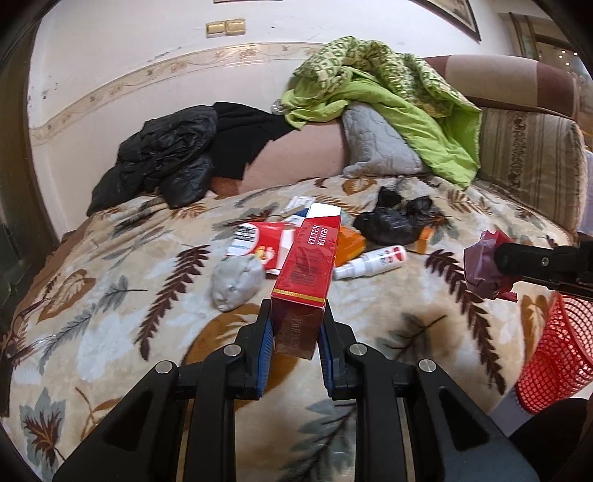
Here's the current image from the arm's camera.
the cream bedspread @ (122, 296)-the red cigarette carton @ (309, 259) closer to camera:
red cigarette carton
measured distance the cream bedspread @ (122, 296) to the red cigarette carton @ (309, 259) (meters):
0.300
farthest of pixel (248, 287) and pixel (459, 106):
pixel (459, 106)
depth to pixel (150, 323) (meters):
0.225
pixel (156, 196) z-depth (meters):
0.580
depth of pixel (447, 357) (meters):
0.159
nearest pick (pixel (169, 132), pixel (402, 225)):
pixel (402, 225)
